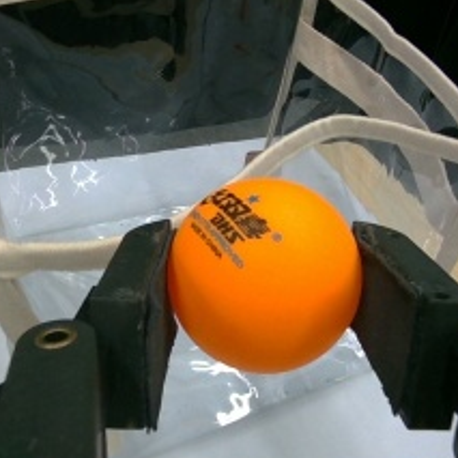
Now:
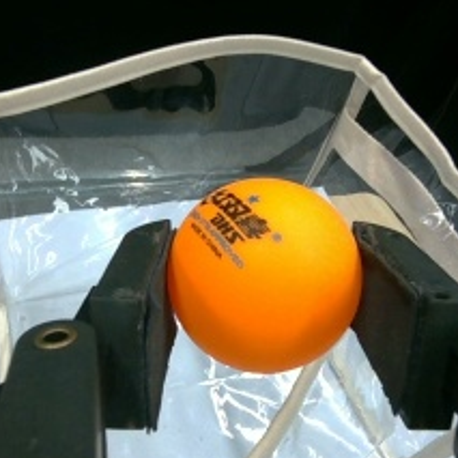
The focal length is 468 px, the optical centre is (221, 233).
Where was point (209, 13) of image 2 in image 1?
hidden
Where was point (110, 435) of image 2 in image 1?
hidden
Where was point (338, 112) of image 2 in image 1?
[296, 21]
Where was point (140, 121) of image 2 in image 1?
[115, 48]
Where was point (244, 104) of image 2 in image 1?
[208, 23]
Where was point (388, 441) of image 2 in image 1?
hidden
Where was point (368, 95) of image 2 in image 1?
out of view
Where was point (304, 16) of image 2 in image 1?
hidden
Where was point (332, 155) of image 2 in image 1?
[296, 68]
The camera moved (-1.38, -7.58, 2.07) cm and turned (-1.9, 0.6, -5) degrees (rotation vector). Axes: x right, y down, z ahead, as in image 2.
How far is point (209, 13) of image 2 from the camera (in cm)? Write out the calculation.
Same point in image 1: hidden, so can't triangulate
Estimated depth ≈ 107.6 cm
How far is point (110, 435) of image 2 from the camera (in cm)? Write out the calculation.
Same point in image 1: hidden, so can't triangulate
Estimated depth ≈ 30.9 cm
